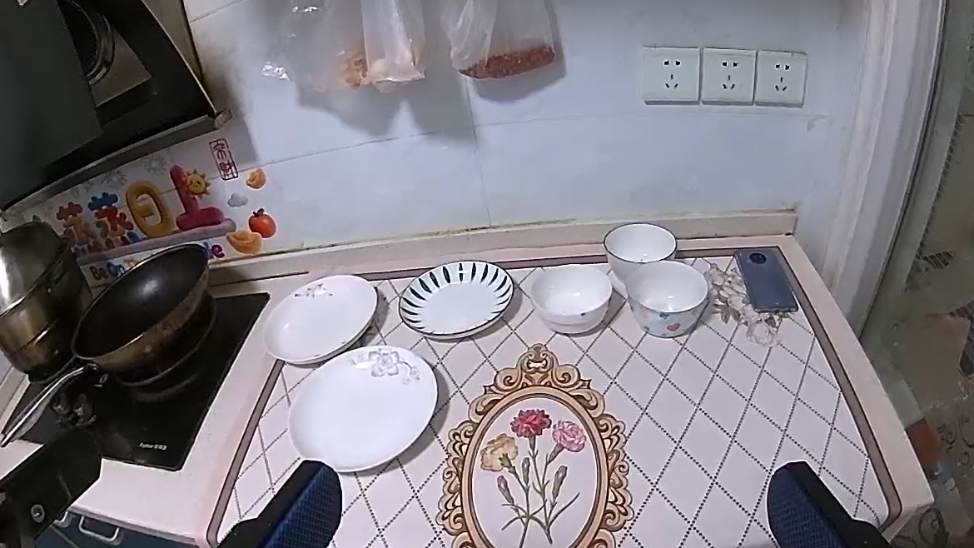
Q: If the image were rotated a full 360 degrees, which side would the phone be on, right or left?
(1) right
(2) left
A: (1) right
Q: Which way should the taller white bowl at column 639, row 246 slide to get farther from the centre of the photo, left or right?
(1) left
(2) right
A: (2) right
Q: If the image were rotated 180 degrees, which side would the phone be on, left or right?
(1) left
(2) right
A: (1) left
